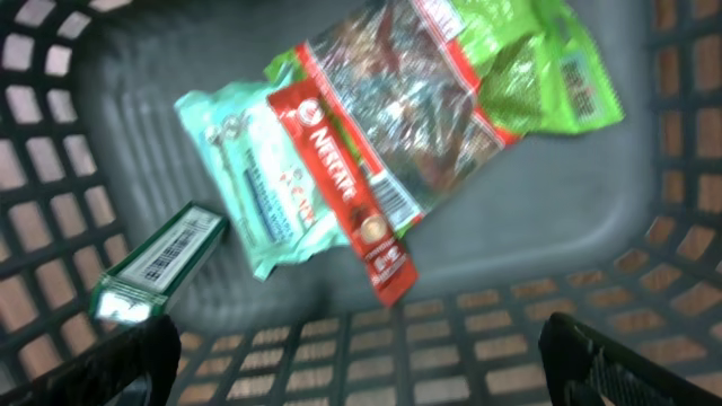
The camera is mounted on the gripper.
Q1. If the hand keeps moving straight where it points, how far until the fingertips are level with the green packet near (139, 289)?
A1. 7 cm

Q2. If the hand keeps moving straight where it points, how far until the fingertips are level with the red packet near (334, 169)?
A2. 14 cm

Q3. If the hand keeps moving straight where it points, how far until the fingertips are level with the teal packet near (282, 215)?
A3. 13 cm

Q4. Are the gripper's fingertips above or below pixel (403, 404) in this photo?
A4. above

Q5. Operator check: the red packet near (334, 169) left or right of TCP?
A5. left

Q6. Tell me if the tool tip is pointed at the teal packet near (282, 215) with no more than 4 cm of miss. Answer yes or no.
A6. no

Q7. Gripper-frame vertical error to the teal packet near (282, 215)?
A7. 4 cm down

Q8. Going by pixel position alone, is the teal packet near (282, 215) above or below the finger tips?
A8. above

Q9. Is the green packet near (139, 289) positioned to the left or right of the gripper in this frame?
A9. left

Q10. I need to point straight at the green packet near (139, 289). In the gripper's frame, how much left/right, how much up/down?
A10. 11 cm to the left, 4 cm down

